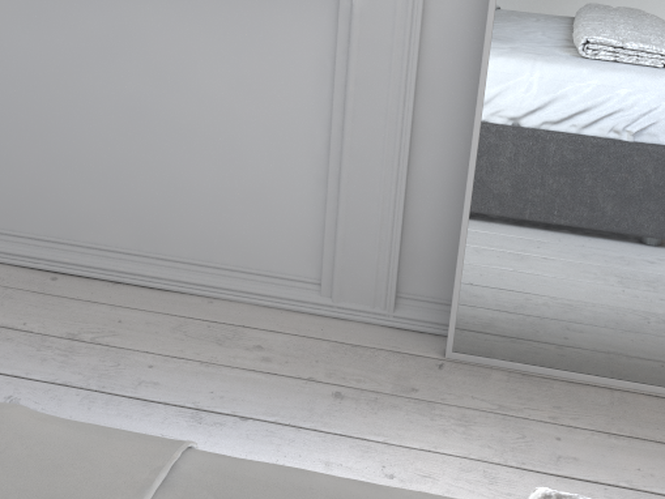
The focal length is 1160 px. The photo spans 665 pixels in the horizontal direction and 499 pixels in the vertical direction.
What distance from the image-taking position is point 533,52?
2.27 m

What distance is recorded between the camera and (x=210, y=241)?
2.70 meters

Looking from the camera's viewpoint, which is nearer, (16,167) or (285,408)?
(285,408)

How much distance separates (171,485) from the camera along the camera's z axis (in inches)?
47.5

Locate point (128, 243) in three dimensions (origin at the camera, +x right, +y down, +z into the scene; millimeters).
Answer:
(-484, -14, 2749)

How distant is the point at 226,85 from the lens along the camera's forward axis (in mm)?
2526

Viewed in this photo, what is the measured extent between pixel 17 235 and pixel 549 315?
4.21 ft

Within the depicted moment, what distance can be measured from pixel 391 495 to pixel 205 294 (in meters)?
1.54

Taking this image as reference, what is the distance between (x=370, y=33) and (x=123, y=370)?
87 cm

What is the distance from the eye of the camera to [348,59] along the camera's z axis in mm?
2420

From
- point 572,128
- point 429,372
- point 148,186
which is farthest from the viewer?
point 148,186

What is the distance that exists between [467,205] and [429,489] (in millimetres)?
611

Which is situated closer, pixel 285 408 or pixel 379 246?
pixel 285 408

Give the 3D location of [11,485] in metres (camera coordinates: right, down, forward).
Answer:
(-0.31, 0.23, 1.13)

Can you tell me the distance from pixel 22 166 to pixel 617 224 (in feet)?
4.49

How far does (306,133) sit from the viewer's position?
2532 mm

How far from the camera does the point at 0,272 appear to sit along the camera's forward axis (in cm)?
277

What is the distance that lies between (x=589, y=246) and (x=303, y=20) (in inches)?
29.8

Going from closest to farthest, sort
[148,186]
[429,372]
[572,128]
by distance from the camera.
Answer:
1. [572,128]
2. [429,372]
3. [148,186]

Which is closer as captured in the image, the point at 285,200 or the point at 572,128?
the point at 572,128

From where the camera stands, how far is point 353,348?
2.54 m

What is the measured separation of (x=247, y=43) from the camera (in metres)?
2.48

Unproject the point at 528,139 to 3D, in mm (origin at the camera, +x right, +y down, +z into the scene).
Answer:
(393, -222, 2326)
